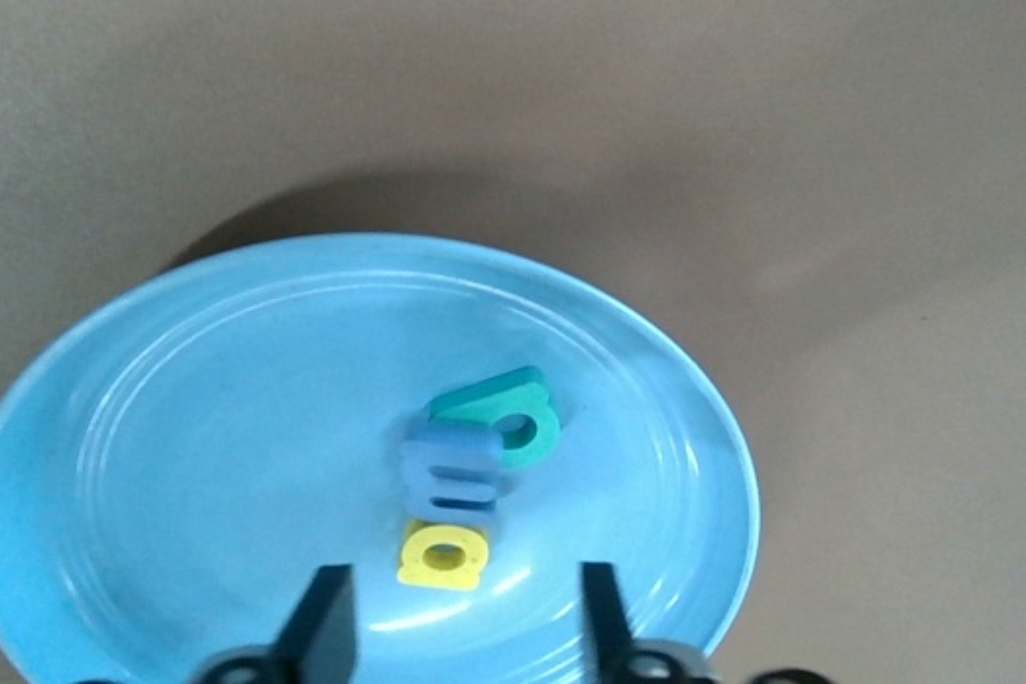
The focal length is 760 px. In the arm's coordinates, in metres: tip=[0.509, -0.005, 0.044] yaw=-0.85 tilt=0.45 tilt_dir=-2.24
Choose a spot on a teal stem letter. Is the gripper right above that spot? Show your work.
Teal stem letter: at (506, 417)
Where the gripper would land: (461, 472)
Offset right in the image ≈ 0.013 m
Offset up in the image ≈ 0.014 m
Image right, in the arm's axes = (cos(yaw), sin(yaw)) = (cos(-0.85), sin(-0.85)) = (0.660, -0.751)
Image up, in the arm's axes = (-sin(yaw), cos(yaw)) = (0.751, 0.660)
Move = offset right · image right + offset up · image up = 0.013 · (0.660, -0.751) + 0.014 · (0.751, 0.660) = (0.019, -0.001) m
New position = tip + move = (0.509, -0.005) + (0.019, -0.001) = (0.528, -0.006) m
Length of the move = √(0.019² + (-0.001)²) = 0.019 m
Lined up (within 0.02 m)? 0.019 < 0.02, so yes
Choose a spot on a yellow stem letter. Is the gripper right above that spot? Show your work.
Yellow stem letter: at (441, 551)
Where the gripper would land: (461, 472)
Offset right in the image ≈ -0.007 m
Offset up in the image ≈ -0.031 m
Image right, in the arm's axes = (cos(yaw), sin(yaw)) = (cos(-0.85), sin(-0.85)) = (0.660, -0.751)
Image up, in the arm's axes = (-sin(yaw), cos(yaw)) = (0.751, 0.660)
Move = offset right · image right + offset up · image up = -0.007 · (0.660, -0.751) + (-0.031) · (0.751, 0.660) = (-0.028, -0.015) m
New position = tip + move = (0.509, -0.005) + (-0.028, -0.015) = (0.481, -0.020) m
Length of the move = √((-0.028)² + (-0.015)²) = 0.032 m
Lined up (within 0.02 m)? 0.032 ≥ 0.02, so no
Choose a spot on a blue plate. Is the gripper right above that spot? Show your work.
Blue plate: at (175, 445)
Where the gripper would land: (461, 472)
Offset right in the image ≈ -0.071 m
Offset up in the image ≈ 0.013 m
Image right, in the arm's axes = (cos(yaw), sin(yaw)) = (cos(-0.85), sin(-0.85)) = (0.660, -0.751)
Image up, in the arm's axes = (-sin(yaw), cos(yaw)) = (0.751, 0.660)
Move = offset right · image right + offset up · image up = -0.071 · (0.660, -0.751) + 0.013 · (0.751, 0.660) = (-0.037, 0.062) m
New position = tip + move = (0.509, -0.005) + (-0.037, 0.062) = (0.472, 0.057) m
Length of the move = √((-0.037)² + 0.062²) = 0.072 m
Lined up (within 0.02 m)? 0.072 ≥ 0.02, so no
